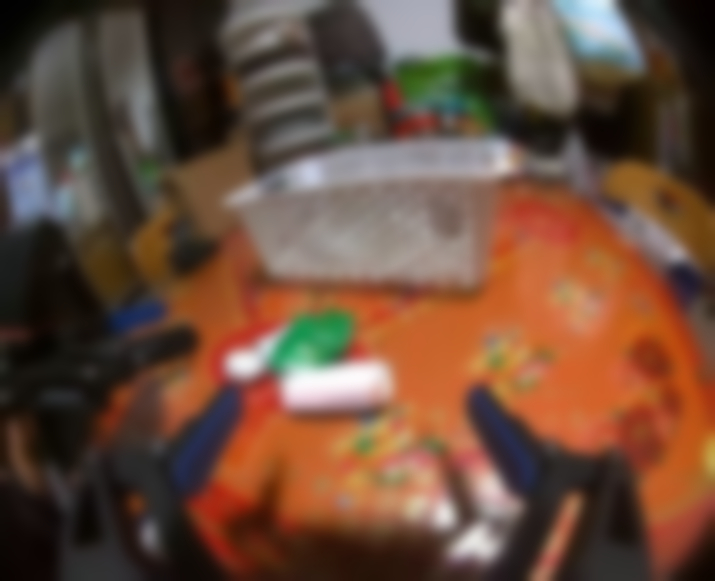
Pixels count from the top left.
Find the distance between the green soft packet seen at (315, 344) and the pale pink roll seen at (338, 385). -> 6.3 cm
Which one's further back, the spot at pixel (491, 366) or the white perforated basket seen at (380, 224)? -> the white perforated basket seen at (380, 224)
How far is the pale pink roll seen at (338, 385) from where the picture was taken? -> 17.9 cm
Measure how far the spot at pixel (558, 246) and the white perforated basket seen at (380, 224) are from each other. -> 26.2 cm
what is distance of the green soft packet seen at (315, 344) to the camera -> 23.5 cm
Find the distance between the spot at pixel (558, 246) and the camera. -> 29.1 cm
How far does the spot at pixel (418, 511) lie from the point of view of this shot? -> 12.7 cm
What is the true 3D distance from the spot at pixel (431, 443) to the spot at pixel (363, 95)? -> 114.4 cm
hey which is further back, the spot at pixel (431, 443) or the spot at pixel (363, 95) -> the spot at pixel (363, 95)
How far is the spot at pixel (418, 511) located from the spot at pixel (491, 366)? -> 12.1 cm
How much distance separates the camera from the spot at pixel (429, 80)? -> 82.4 cm
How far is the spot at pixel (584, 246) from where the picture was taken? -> 27.8 cm
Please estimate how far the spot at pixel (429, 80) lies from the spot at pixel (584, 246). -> 102.0 cm
